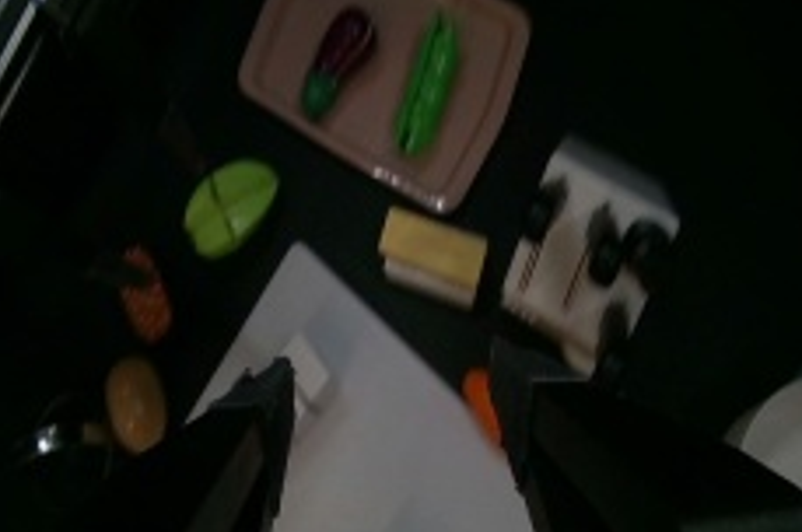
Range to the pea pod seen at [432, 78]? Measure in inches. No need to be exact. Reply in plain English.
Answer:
Approximately 17 in.
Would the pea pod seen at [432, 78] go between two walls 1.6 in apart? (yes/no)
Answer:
yes
